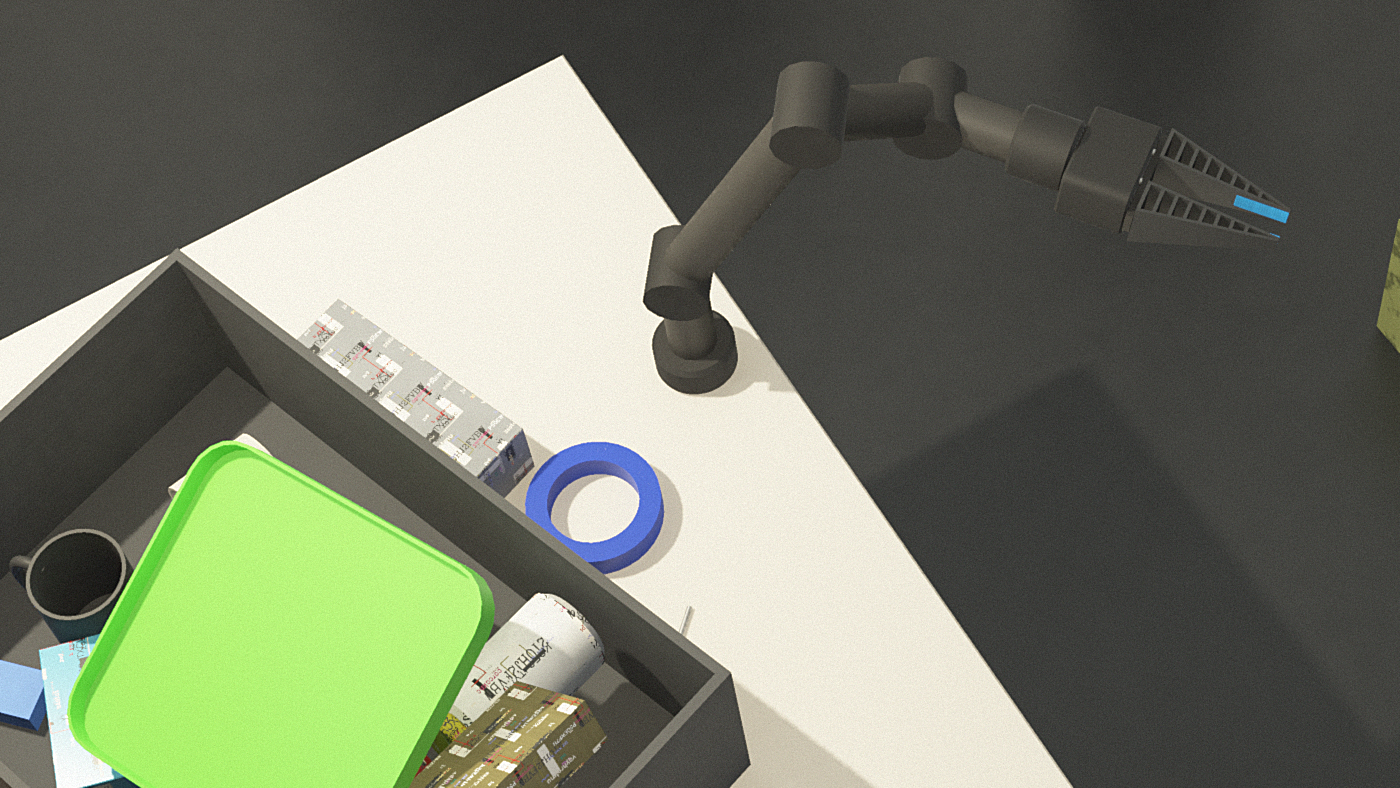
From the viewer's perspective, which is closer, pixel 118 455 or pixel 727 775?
pixel 727 775

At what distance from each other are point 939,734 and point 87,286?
1.73 m

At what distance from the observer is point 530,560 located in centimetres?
215.4

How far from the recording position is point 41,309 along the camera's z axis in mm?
3528

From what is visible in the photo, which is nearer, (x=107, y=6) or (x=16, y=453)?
(x=16, y=453)

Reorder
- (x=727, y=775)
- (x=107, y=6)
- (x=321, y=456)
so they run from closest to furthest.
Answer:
(x=727, y=775), (x=321, y=456), (x=107, y=6)

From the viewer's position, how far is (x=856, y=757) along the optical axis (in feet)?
7.08

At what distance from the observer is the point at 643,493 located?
226.9cm

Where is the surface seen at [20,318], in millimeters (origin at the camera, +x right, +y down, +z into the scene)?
(-859, -95, 3524)

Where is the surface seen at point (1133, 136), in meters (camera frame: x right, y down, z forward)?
(0.326, -0.194, 2.100)

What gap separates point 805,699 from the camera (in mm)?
2189

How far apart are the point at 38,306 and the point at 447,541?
1411 mm

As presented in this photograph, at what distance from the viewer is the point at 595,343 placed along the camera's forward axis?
7.795 ft

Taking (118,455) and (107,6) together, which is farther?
(107,6)

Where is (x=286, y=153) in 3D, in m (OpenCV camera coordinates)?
(-0.536, -0.312, 3.615)

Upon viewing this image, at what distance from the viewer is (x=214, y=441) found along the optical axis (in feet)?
7.74

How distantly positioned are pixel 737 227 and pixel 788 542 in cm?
28.1

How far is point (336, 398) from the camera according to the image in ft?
7.26

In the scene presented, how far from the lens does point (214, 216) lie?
357.5 cm

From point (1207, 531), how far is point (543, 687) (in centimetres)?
133.5

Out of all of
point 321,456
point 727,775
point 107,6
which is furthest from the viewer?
point 107,6

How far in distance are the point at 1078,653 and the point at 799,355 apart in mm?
515

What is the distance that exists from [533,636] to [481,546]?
16.9 cm
